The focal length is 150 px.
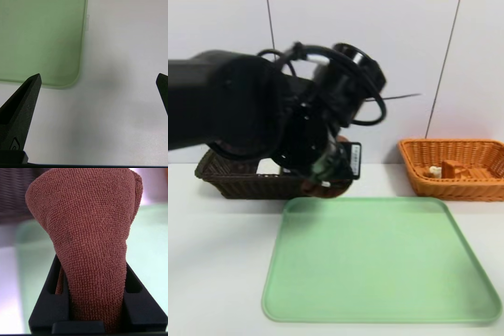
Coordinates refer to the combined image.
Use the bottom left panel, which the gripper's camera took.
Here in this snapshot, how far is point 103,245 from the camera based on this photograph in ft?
0.245

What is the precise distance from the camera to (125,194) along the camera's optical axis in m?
0.084

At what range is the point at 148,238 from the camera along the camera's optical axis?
1.011 ft

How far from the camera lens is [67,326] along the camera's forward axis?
0.197ft

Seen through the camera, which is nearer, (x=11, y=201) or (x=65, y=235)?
(x=65, y=235)

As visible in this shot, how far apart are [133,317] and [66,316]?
0.099ft

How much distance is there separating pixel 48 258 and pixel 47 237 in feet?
0.137

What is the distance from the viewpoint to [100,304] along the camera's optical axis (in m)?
0.074

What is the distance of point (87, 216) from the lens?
7.6cm

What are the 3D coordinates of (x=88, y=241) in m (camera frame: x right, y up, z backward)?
(0.002, 0.005, -0.074)

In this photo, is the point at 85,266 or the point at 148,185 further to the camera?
the point at 148,185

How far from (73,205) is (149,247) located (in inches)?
10.43

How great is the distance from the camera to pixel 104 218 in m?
0.077

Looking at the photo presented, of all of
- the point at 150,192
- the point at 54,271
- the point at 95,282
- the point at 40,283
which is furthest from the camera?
the point at 150,192

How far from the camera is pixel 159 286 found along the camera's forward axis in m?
0.296

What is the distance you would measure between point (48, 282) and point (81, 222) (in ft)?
0.128

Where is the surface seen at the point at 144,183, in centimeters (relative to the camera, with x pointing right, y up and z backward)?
(12.9, 14.8, -32.9)
